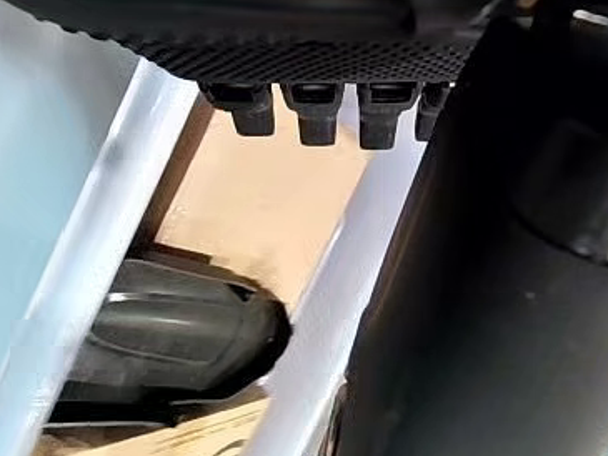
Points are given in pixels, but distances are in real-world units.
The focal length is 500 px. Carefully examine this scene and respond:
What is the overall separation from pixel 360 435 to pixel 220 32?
0.06 metres

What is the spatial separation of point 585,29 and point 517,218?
0.065 feet

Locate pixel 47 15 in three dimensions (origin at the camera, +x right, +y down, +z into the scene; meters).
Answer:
(-0.029, -0.024, 0.059)

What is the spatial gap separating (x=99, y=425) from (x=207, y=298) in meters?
0.12

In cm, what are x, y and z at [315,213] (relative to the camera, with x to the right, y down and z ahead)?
(1.4, -1.4, 53.7)

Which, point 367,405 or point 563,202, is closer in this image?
point 563,202

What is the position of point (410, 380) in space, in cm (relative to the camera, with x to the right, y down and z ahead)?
(1.4, 1.9, 6.4)

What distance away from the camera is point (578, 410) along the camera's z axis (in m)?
0.06

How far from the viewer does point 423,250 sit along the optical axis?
6.0 cm

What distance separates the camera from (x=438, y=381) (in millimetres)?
62

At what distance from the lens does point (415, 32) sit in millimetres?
52

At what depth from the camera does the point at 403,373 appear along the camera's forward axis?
0.213ft

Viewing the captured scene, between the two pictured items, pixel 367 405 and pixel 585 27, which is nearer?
pixel 585 27

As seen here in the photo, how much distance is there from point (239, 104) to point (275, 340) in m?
0.44

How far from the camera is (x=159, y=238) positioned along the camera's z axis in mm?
410

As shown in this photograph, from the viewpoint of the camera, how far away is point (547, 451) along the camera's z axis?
6.1cm

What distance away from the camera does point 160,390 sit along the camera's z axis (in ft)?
1.54

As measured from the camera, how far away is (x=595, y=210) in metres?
0.04

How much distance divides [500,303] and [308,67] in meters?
0.05

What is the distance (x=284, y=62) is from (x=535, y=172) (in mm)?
51
